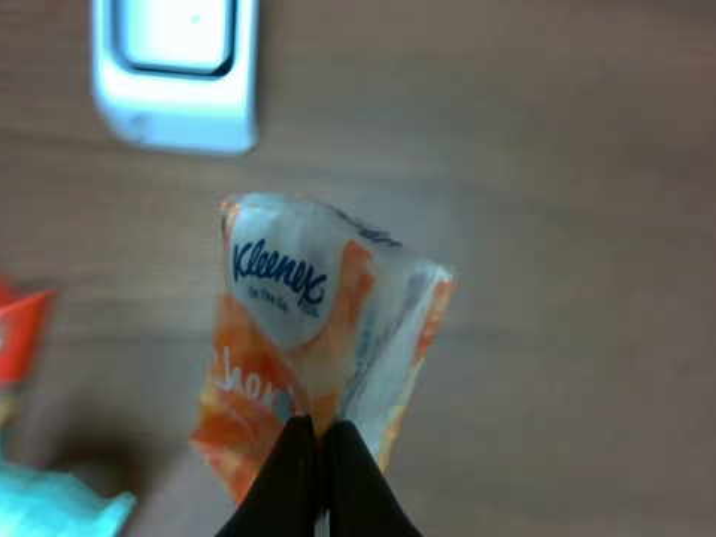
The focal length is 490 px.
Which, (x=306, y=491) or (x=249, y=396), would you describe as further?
(x=249, y=396)

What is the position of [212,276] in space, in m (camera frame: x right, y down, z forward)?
(-0.099, 0.006, 0.322)

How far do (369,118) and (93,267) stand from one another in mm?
216

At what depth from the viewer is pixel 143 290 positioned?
1.039 feet

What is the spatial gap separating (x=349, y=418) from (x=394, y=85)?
0.301 metres

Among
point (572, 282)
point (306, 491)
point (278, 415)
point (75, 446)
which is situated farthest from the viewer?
point (572, 282)

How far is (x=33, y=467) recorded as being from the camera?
0.300 meters

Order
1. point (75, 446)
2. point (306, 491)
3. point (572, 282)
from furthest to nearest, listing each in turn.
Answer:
point (572, 282) → point (75, 446) → point (306, 491)

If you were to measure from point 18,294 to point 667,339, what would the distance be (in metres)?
0.445

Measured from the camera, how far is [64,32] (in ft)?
1.071

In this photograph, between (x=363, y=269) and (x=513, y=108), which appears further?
(x=513, y=108)

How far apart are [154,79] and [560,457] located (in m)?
0.351

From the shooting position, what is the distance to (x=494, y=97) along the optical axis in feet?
1.156

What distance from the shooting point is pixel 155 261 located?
1.047 feet

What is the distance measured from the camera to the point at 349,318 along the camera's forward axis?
9.0 centimetres

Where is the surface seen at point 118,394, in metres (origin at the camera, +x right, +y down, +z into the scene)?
(-0.158, 0.083, 0.309)

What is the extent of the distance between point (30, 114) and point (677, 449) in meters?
0.503

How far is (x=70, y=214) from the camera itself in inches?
12.44

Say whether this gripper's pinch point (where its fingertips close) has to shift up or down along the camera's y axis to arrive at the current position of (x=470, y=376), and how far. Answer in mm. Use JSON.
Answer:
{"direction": "down", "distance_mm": 39}

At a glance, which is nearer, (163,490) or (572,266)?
(163,490)

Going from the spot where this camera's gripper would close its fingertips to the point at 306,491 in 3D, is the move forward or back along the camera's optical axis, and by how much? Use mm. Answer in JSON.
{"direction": "back", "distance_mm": 24}

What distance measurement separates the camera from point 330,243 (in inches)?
3.60

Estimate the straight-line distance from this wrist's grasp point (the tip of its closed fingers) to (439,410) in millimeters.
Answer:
250

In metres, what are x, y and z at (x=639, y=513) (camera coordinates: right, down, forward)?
(0.189, 0.165, 0.336)

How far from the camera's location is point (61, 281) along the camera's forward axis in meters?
0.312

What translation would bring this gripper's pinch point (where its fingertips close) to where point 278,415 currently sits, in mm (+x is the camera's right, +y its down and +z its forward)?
(-10, -4, 3)

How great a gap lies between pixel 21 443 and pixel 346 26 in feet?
1.186
